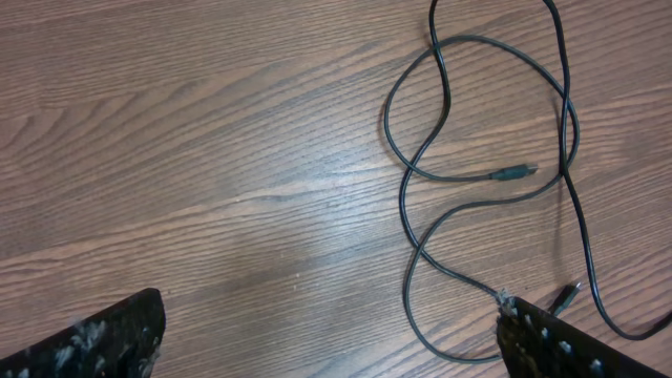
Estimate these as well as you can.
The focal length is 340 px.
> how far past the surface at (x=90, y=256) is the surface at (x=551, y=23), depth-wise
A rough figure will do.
about 7 cm
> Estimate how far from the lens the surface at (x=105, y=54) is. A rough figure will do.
about 32 cm
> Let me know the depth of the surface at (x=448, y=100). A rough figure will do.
about 34 cm
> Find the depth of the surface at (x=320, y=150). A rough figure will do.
about 33 cm
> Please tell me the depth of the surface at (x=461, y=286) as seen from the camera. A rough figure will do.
about 32 cm
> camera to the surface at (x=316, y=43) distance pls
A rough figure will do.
about 34 cm
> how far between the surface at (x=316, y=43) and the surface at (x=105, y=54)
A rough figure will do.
about 20 cm
